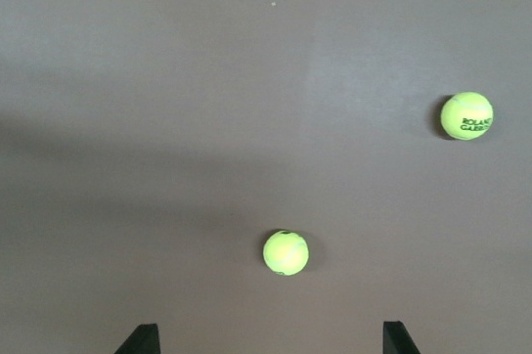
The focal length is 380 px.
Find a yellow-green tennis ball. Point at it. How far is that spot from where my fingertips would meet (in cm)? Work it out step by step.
Where the fingertips would meet: pixel (271, 328), depth ≈ 16.4 cm
Yellow-green tennis ball: pixel (466, 115), depth ≈ 52.0 cm
Forward = object depth - fingertip depth = 52.0 - 16.4 = 35.6 cm
Right of the fingertips ≈ 24.5 cm
Down from the fingertips ≈ -16.2 cm
Distance = sqrt(forward^2 + right^2 + down^2) = sqrt(35.6^2 + 24.5^2 + (-16.2)^2) = 46.2 cm
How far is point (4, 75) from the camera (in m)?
0.56
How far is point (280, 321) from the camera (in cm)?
64.4
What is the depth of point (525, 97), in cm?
56.8
